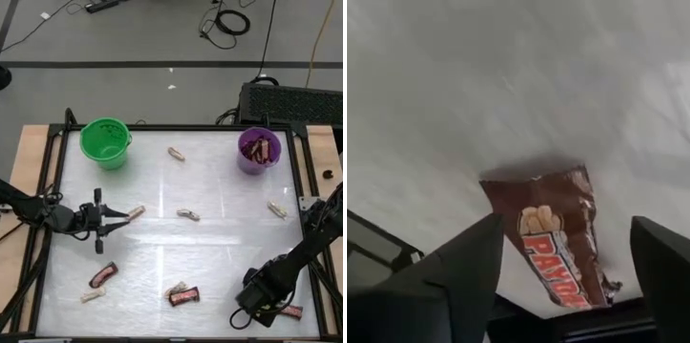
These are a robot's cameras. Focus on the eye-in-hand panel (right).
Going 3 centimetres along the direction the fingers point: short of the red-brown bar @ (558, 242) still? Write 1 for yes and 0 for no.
0
